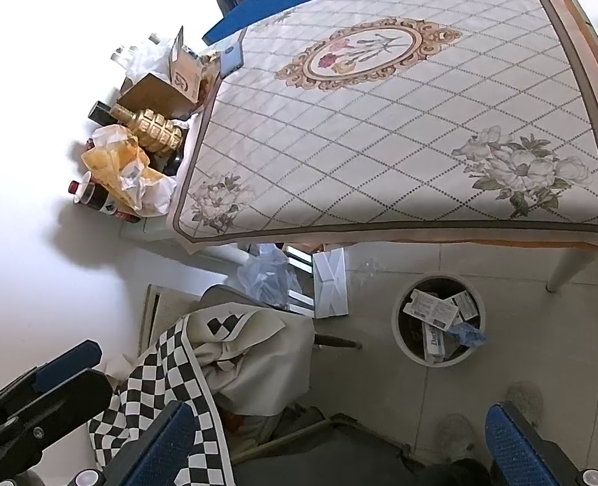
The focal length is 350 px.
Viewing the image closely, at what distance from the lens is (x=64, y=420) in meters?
0.100

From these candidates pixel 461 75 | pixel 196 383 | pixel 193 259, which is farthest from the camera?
pixel 193 259

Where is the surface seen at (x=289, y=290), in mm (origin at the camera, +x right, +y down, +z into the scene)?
(-33, 166, 1215)

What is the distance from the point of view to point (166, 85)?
738 millimetres

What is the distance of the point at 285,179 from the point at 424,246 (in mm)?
742

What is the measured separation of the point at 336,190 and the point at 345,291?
795 millimetres

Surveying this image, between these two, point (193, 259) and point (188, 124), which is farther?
point (193, 259)

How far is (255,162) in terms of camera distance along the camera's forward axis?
2.186ft

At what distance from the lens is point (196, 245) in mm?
801

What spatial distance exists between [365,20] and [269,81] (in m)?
0.260

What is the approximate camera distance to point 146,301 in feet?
3.291

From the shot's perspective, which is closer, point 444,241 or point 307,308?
point 444,241

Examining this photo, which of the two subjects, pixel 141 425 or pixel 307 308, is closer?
pixel 141 425

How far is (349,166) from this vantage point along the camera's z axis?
1.773ft

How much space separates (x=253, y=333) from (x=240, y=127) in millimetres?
490

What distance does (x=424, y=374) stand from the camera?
3.351ft

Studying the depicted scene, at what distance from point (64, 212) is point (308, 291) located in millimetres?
923

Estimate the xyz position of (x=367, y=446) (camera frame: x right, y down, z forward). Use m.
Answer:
(0.203, 0.627, 0.926)

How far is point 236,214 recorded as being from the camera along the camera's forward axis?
64.6cm

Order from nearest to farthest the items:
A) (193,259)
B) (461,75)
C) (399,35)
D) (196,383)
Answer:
(461,75)
(399,35)
(196,383)
(193,259)

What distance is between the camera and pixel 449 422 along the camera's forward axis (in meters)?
0.902

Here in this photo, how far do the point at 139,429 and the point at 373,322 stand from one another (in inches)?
33.21

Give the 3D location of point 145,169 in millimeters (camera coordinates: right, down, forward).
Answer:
(-345, -176, 719)
